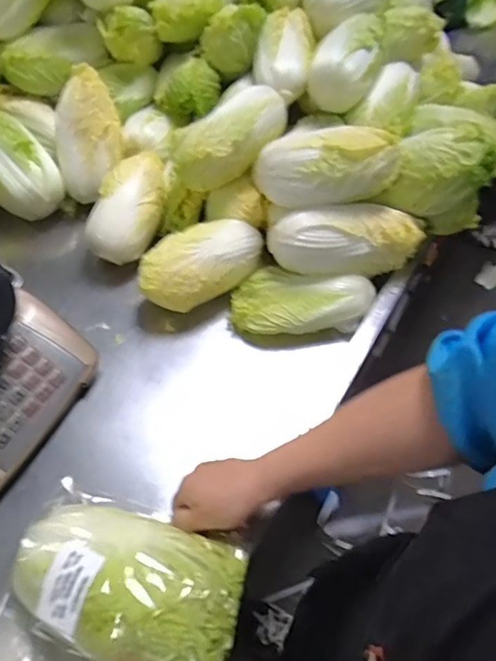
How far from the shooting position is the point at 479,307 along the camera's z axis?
68.15 inches

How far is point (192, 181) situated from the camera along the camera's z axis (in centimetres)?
66.4

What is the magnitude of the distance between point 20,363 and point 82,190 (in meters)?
0.312

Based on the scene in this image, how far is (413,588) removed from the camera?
32.0 centimetres

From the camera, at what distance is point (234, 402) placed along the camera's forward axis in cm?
63.5

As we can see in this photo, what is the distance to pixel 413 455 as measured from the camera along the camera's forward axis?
0.422 metres

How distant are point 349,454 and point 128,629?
216 mm

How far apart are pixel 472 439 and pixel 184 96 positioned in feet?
2.092

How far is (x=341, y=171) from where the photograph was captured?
2.011ft

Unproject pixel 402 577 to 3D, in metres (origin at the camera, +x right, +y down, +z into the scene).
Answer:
(0.095, 0.154, 0.341)

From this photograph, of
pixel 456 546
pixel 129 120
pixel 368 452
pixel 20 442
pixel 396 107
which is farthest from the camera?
pixel 129 120

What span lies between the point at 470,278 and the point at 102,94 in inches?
56.02

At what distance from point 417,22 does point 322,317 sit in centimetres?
52.2

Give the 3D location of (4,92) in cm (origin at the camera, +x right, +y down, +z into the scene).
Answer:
(-39.9, -39.0, 78.4)

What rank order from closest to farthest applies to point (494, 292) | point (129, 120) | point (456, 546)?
point (456, 546)
point (129, 120)
point (494, 292)

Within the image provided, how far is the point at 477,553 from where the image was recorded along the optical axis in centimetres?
26.6

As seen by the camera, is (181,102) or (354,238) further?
(181,102)

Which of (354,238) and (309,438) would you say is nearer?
(309,438)

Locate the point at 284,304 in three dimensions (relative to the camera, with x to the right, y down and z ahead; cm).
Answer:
(4.4, -3.4, 64.8)

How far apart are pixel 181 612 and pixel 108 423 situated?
0.245 meters

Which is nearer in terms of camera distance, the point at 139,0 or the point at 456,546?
the point at 456,546

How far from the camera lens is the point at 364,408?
43.5 centimetres

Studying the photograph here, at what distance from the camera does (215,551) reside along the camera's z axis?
1.467ft
